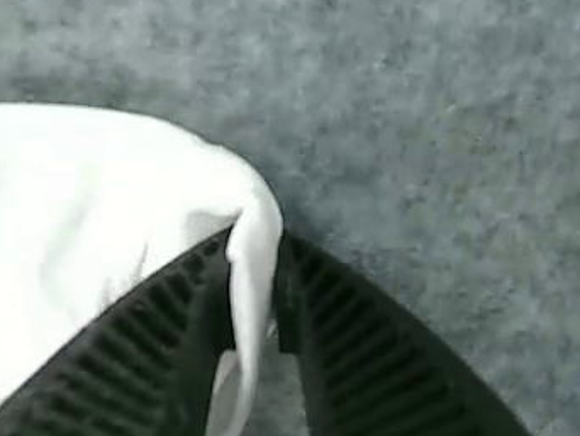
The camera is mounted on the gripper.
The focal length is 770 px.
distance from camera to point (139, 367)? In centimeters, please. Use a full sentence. From where the picture was taken, point (139, 367) is about 10.0cm away.
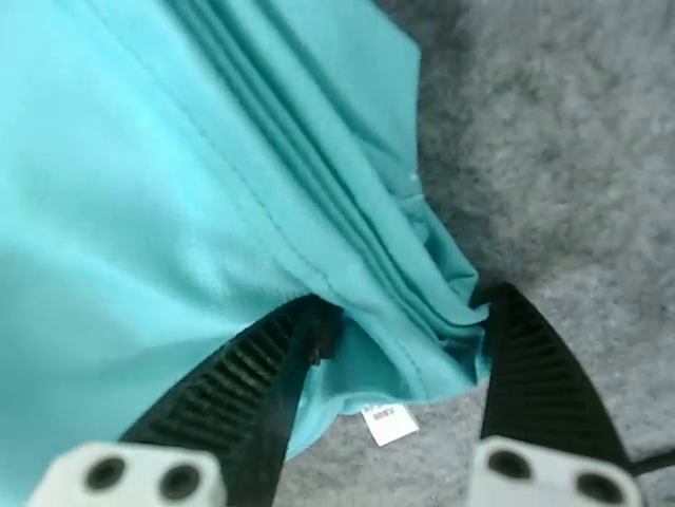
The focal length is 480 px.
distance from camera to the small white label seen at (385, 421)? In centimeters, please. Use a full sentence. From where the picture was taken, the small white label seen at (385, 421) is about 14.2cm away.
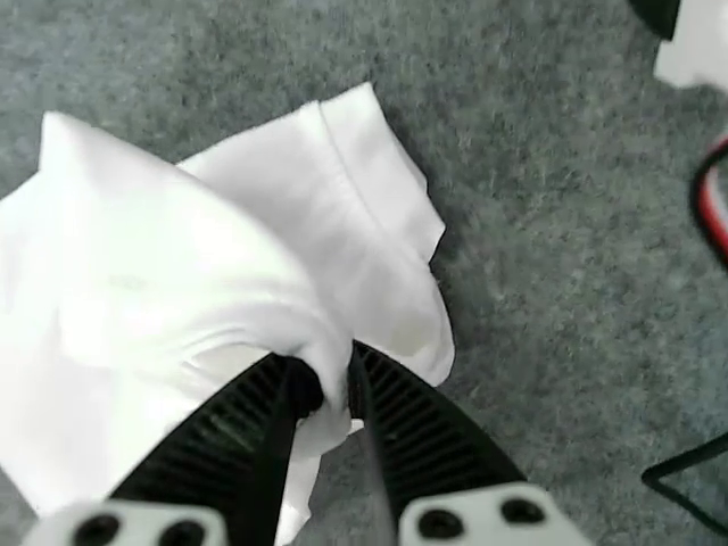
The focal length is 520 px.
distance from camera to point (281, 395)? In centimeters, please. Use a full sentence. From where the picture was taken, point (281, 395) is about 10.5cm away.
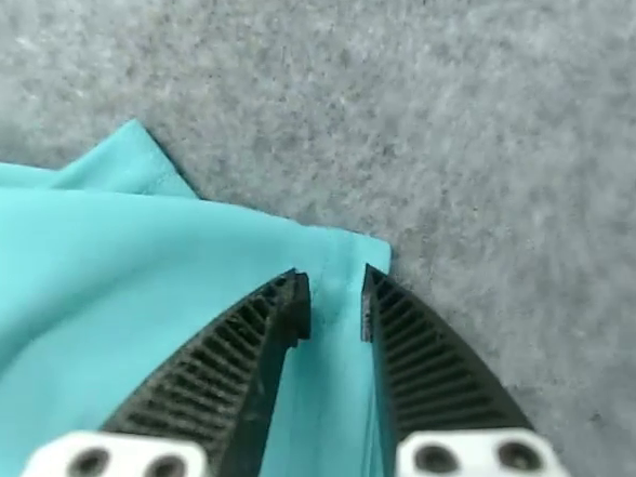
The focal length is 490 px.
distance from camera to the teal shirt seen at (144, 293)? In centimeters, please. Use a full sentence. From where the picture was taken, the teal shirt seen at (144, 293) is about 14.3cm away.
